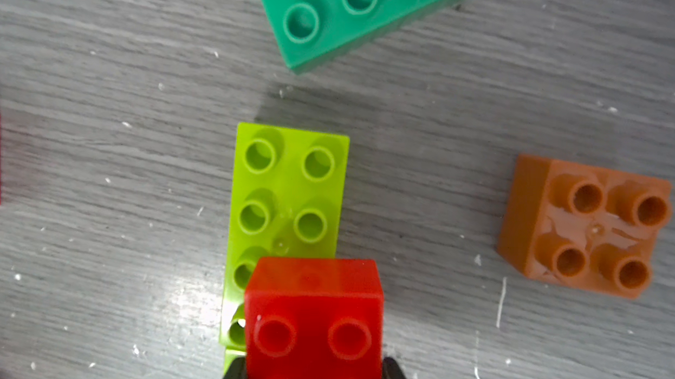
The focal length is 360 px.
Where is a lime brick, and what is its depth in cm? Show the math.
Pixel: (291, 165)
Edge pixels: (229, 235), (335, 247)
Size in the image = sqrt((335 - 229)**2 + (247 - 235)**2) = 107 px
Actual size ~ 3.0 cm
Depth = focal length * actual size / size in the image = 360 * 3.0 / 107 = 10.1 cm
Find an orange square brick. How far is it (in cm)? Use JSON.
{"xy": [583, 220], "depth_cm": 9.8}
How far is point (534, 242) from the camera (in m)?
0.10
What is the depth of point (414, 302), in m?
0.12
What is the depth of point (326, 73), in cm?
11.6
